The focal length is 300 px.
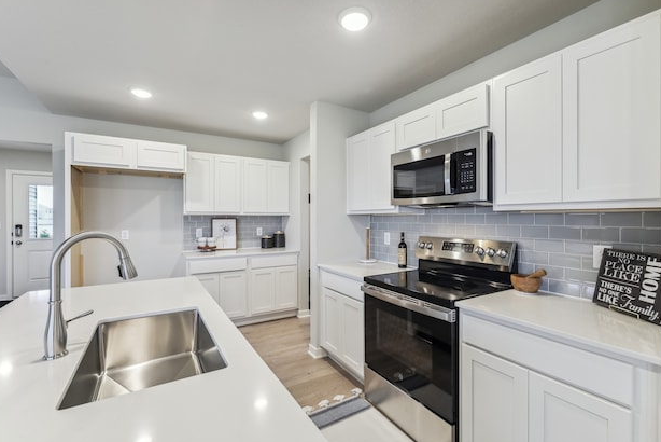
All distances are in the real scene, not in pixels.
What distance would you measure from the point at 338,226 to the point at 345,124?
104 centimetres

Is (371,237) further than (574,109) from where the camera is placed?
Yes

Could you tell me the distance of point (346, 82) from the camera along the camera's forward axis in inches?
99.8

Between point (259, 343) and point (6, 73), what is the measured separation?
3647 millimetres

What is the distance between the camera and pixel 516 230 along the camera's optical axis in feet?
6.39

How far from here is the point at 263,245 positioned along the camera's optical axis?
14.2 ft

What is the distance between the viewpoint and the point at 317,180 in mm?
2884

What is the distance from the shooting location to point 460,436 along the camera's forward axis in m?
1.60

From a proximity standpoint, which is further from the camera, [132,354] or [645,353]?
[132,354]

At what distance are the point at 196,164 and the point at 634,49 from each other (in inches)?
150

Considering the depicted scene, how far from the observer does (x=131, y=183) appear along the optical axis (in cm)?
368

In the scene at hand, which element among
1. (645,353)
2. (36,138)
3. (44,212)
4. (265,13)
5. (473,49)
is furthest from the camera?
(44,212)

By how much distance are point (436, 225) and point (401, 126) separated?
85cm

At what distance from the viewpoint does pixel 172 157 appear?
345cm

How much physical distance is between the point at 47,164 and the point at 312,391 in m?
5.20

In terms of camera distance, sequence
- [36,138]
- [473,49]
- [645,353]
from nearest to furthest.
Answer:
[645,353]
[473,49]
[36,138]

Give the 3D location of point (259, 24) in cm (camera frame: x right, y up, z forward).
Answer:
(-42, 117, 179)

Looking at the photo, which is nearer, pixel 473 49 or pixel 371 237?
pixel 473 49

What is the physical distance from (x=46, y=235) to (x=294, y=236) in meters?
3.74

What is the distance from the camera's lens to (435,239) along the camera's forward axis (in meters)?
2.40

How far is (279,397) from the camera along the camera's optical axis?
2.52 feet

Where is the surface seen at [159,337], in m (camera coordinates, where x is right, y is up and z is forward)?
(-0.81, -0.55, 1.44)

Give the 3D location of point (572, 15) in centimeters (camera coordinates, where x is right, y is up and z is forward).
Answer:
(136, 115, 171)
